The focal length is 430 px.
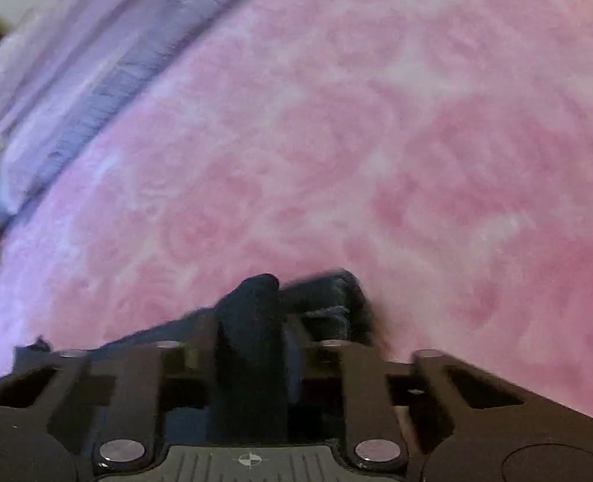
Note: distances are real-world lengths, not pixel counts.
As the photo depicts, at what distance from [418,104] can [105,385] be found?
245mm

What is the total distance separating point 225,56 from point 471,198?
1.442 feet

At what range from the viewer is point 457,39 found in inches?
10.50

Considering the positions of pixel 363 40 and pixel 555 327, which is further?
pixel 363 40

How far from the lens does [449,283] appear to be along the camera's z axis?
0.615 feet

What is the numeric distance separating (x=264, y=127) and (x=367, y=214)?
168 millimetres

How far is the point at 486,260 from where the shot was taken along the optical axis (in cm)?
18.0

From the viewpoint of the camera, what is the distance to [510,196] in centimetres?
18.7

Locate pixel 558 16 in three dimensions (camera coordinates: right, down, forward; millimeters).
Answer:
(173, -137, 212)

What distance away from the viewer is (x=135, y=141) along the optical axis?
57.6cm

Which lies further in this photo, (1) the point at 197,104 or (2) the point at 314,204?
(1) the point at 197,104

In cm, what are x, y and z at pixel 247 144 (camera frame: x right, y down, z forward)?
(-4.2, -8.5, 37.2)

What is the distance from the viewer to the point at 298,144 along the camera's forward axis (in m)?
0.322

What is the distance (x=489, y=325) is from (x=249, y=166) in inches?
9.40

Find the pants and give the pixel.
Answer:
[327,290]

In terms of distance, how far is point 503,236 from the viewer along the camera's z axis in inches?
7.09

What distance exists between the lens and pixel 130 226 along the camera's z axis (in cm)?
43.5

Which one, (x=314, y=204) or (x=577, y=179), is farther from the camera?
(x=314, y=204)
